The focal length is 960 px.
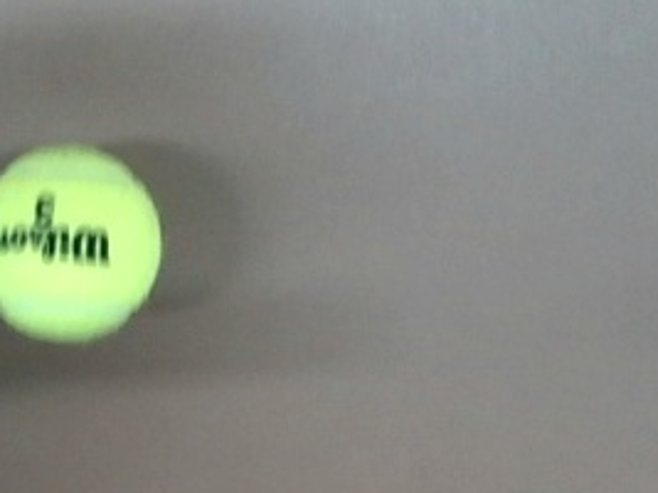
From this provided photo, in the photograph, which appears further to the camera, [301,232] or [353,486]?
[353,486]

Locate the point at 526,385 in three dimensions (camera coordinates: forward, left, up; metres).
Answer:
(0.407, -0.082, -0.059)

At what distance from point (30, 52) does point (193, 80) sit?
0.061 meters

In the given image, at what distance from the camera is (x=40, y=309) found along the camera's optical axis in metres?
0.325

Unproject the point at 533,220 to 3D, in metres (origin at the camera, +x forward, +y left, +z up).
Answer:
(0.390, -0.080, 0.009)

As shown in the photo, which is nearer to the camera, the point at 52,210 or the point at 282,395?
the point at 52,210

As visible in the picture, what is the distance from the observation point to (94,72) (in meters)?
0.361

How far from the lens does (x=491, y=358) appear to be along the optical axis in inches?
15.86

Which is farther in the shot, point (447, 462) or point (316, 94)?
point (447, 462)

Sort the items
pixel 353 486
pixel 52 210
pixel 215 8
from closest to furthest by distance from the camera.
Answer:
pixel 52 210 < pixel 215 8 < pixel 353 486

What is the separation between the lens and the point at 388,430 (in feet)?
1.336

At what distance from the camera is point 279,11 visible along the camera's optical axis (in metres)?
0.362

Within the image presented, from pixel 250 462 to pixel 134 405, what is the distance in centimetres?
5.6

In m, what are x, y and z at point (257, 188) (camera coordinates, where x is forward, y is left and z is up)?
(0.377, 0.029, 0.022)

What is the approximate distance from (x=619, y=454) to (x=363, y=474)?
0.112 meters

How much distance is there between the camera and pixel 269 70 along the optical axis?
367 millimetres

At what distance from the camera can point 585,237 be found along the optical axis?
393 millimetres

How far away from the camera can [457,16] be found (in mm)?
368

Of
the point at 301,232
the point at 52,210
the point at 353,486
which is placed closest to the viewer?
the point at 52,210

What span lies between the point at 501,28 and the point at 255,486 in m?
0.211

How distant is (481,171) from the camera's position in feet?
1.257

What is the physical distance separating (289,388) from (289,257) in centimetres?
5.7

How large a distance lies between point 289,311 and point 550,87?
0.132 m
